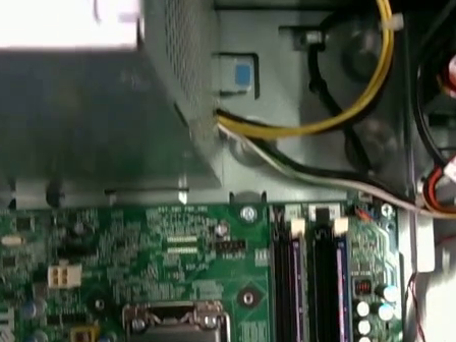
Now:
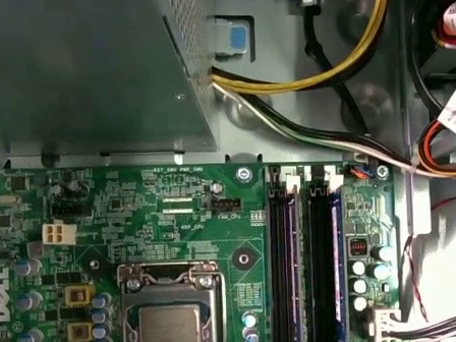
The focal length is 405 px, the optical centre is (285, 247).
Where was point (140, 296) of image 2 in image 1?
[146, 337]
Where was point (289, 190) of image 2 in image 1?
[294, 234]
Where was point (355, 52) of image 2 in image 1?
[362, 99]
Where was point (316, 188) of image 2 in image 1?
[320, 230]
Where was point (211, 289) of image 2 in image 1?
[216, 329]
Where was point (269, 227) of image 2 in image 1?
[273, 267]
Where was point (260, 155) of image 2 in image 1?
[264, 192]
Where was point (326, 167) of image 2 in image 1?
[330, 207]
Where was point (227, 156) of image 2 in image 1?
[231, 193]
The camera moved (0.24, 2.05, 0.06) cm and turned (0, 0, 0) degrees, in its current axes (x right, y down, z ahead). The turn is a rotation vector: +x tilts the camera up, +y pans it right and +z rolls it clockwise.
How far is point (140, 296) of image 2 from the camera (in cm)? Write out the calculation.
Match in image 1: (146, 337)
Lens distortion: small
Without the rotation = (146, 337) rotated by (0, 0, 0) degrees = (146, 337)
Parallax in y = 337 − 296 = 41 px
Pixels from centre = 337 − 247 = 90 px
Depth = (focal length × move down − pixels from centre × move ahead) / parallax = (405 × 2.05 − 90 × 0.06) / 41 = (830.25 − 5.4) / 41 = 824.85 / 41 = 20.1 cm
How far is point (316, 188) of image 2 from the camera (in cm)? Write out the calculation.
Match in image 1: (320, 230)
Lens distortion: small
Without the rotation = (320, 230) rotated by (0, 0, 0) degrees = (320, 230)
Parallax in y = 230 − 188 = 42 px
Pixels from centre = 230 − 247 = -17 px
Depth = (focal length × move down − pixels from centre × move ahead) / parallax = (405 × 2.05 − (-17) × 0.06) / 42 = (830.25 − (-1.02)) / 42 = 831.27 / 42 = 19.8 cm
